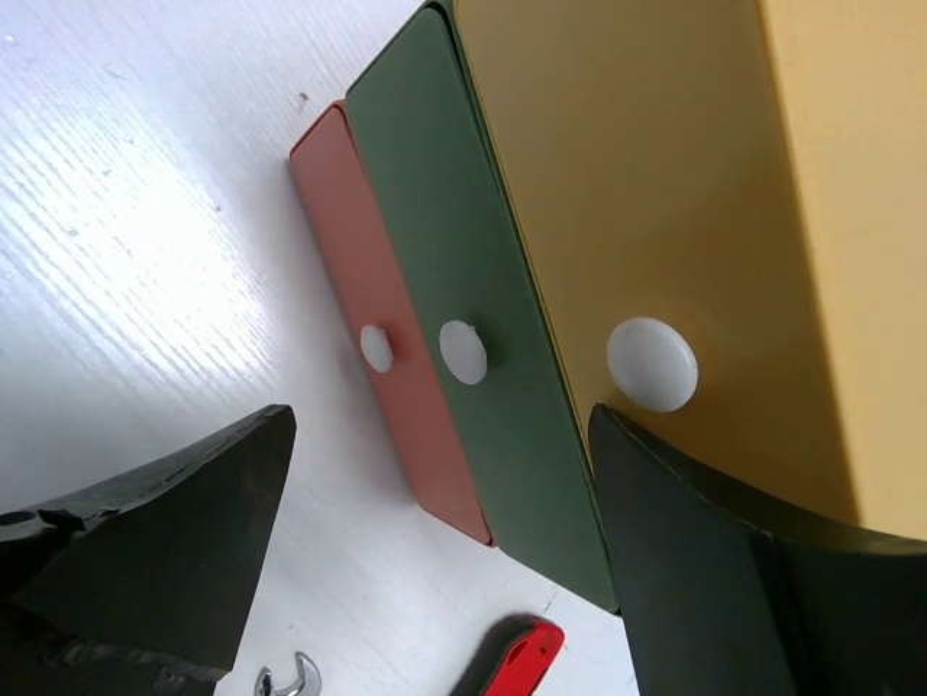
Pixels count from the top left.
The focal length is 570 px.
<question>What about the silver wrench, within 5 inches of the jaw tips? Yes or no?</question>
<answer>No.</answer>
<question>Is the gripper's aim off the orange-red bottom drawer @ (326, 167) by no more than 1 inch? Yes or no?</question>
<answer>No.</answer>
<question>How far does the orange-red bottom drawer lie from the point of view of this shot? A rough figure will do. Answer in a sentence.</question>
<answer>The depth is 9 inches.</answer>
